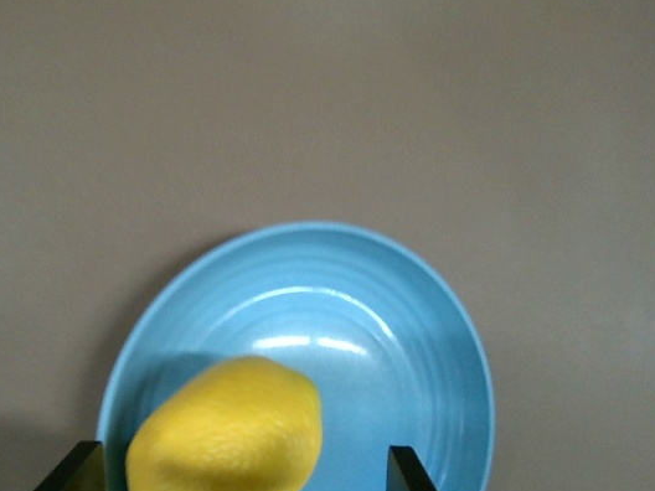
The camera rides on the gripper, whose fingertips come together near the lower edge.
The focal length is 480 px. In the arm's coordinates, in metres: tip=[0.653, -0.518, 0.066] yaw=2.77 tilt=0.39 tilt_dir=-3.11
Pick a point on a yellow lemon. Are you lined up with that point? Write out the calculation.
Yellow lemon: pixel (226, 450)
Spot straight below the gripper: (242, 464)
Gap right in the image ≈ -0.006 m
Gap up in the image ≈ 0.005 m
Image right, in the arm's axes = (cos(yaw), sin(yaw)) = (cos(2.77), sin(2.77)) = (-0.932, 0.363)
Image up, in the arm's axes = (-sin(yaw), cos(yaw)) = (-0.363, -0.932)
Move = gap right × image right + gap up × image up = -0.006 × (-0.932, 0.363) + 0.005 × (-0.363, -0.932) = (0.004, -0.007) m
New position = tip + move = (0.653, -0.518) + (0.004, -0.007) = (0.657, -0.525) m
Distance to move = √(0.004² + (-0.007)²) = 0.008 m
Lined up (within 0.02 m)? 0.008 < 0.02, so yes
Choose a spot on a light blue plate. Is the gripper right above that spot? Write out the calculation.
Light blue plate: pixel (423, 357)
Spot straight below the gripper: (242, 464)
Gap right in the image ≈ 0.114 m
Gap up in the image ≈ 0.029 m
Image right, in the arm's axes = (cos(yaw), sin(yaw)) = (cos(2.77), sin(2.77)) = (-0.932, 0.363)
Image up, in the arm's axes = (-sin(yaw), cos(yaw)) = (-0.363, -0.932)
Move = gap right × image right + gap up × image up = 0.114 × (-0.932, 0.363) + 0.029 × (-0.363, -0.932) = (-0.117, 0.014) m
New position = tip + move = (0.653, -0.518) + (-0.117, 0.014) = (0.536, -0.504) m
Distance to move = √((-0.117)² + 0.014²) = 0.118 m
Lined up (within 0.02 m)? 0.118 ≥ 0.02, so no
